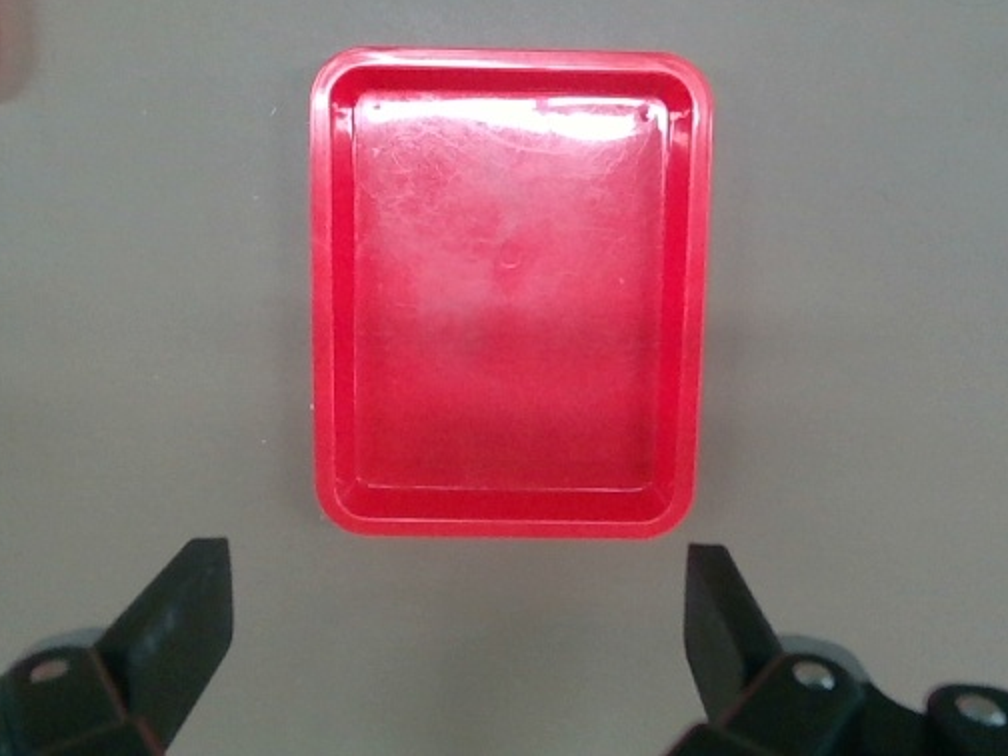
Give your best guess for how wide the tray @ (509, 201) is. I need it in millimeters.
Just about 263 millimeters.
